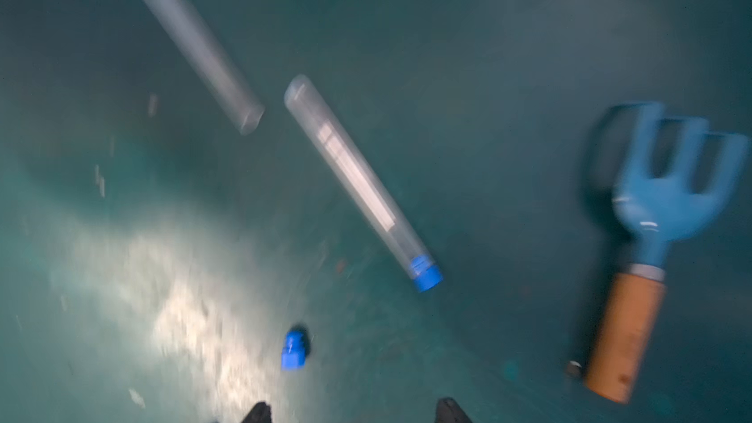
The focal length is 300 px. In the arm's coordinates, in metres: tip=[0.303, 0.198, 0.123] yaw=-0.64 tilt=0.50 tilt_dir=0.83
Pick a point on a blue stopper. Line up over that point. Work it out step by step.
Blue stopper: at (294, 341)
Spot straight below the gripper: (339, 333)
Error right in the picture ≈ -0.031 m
Error up in the picture ≈ -0.003 m
Picture right, in the arm's axes = (cos(yaw), sin(yaw)) = (cos(-0.64), sin(-0.64)) = (0.802, -0.597)
Picture up, in the arm's axes = (-sin(yaw), cos(yaw)) = (0.597, 0.802)
Move = error right * picture right + error up * picture up = -0.031 * (0.802, -0.597) + (-0.003) * (0.597, 0.802) = (-0.027, 0.016) m
New position = tip + move = (0.303, 0.198) + (-0.027, 0.016) = (0.276, 0.214) m
Length of the move = sqrt((-0.027)^2 + 0.016^2) = 0.031 m
Lined up before the move (within 0.02 m)? 0.031 >= 0.02, so no
